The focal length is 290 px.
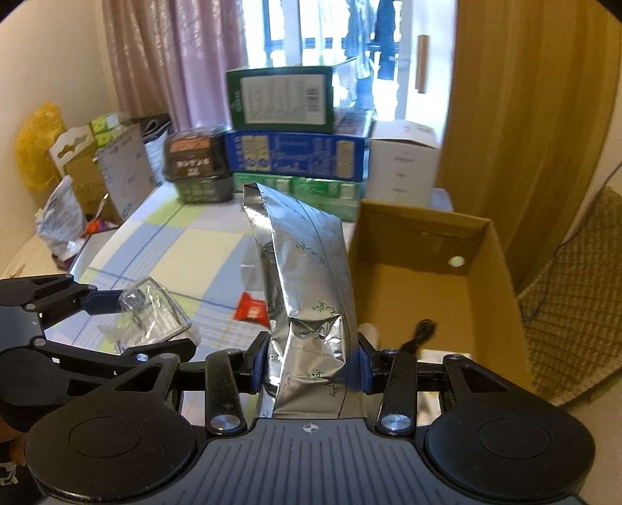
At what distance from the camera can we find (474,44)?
396mm

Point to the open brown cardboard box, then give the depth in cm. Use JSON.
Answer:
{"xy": [493, 272], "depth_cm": 34.5}

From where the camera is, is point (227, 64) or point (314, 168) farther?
point (227, 64)

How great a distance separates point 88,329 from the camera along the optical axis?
0.409 meters

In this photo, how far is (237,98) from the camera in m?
0.446

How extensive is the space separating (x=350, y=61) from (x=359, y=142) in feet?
0.711

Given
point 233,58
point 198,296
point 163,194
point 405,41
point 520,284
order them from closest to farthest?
point 198,296 → point 163,194 → point 520,284 → point 405,41 → point 233,58

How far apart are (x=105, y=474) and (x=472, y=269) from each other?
50.9 cm

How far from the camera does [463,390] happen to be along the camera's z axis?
6.5 centimetres

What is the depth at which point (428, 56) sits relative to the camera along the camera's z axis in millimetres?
660

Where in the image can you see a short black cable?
[422, 334]

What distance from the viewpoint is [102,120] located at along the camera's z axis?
40.98 inches

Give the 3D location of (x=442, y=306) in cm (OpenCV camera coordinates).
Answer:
(20.9, 5.9, 42.6)

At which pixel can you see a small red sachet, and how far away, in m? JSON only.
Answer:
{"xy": [252, 311], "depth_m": 0.420}

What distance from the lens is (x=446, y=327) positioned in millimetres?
400

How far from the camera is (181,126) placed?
1.427 metres

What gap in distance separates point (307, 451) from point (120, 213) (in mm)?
1412

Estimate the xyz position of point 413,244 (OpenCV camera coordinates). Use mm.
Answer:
(162, -40, 441)

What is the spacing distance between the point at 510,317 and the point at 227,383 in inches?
12.69

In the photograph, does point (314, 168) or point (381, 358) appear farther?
point (314, 168)
